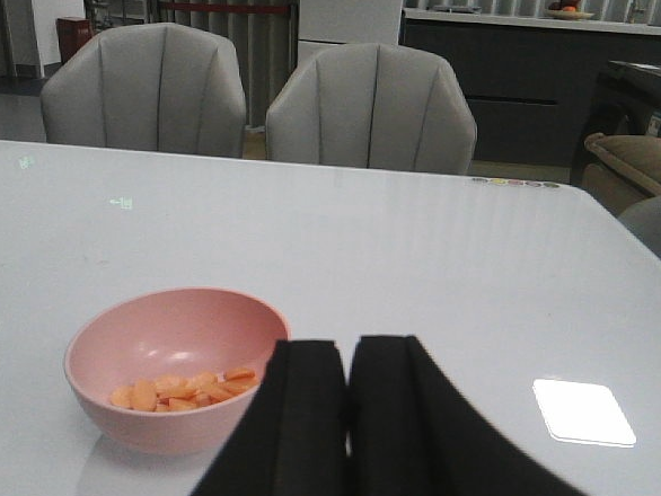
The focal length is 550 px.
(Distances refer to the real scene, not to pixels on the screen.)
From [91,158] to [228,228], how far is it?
0.352 metres

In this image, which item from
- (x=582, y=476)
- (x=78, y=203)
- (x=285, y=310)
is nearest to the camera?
(x=582, y=476)

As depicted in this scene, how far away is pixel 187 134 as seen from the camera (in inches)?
52.91

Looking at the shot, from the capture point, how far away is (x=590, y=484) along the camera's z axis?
1.143 ft

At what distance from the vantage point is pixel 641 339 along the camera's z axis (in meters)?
0.501

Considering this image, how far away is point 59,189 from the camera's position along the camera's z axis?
0.749m

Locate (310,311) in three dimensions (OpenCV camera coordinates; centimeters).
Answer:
(-1.8, 5.8, 50.9)

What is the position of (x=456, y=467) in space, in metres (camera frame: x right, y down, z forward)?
(0.017, 0.030, 0.077)

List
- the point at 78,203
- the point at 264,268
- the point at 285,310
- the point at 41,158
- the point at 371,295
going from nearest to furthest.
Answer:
the point at 285,310 < the point at 371,295 < the point at 264,268 < the point at 78,203 < the point at 41,158

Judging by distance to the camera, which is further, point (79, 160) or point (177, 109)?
point (177, 109)

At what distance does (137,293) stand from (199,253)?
0.319ft

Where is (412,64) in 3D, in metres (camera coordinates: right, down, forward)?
(0.189, -0.424, 1.273)

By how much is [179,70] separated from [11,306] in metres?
0.967

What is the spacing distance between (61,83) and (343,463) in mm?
1379

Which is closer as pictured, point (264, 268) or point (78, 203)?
point (264, 268)

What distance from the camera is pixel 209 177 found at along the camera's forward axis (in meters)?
0.831

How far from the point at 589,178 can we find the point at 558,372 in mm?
1280

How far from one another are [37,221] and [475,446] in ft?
2.234

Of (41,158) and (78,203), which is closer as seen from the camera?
(78,203)

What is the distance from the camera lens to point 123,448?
352 mm

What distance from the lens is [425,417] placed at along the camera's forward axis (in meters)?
0.092

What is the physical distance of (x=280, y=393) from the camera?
0.323 ft

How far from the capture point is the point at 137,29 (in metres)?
1.329
